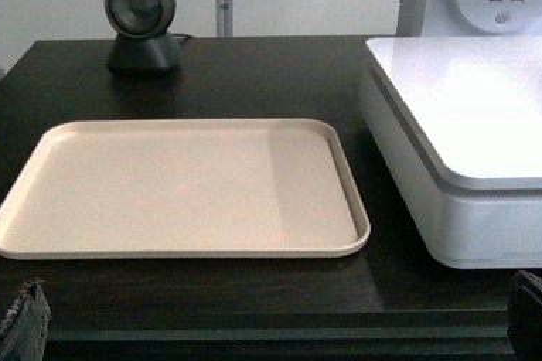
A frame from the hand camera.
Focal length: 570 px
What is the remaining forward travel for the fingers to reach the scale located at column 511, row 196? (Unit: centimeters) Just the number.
23
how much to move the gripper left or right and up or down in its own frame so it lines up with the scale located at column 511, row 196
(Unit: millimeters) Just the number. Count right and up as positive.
[180, -133]
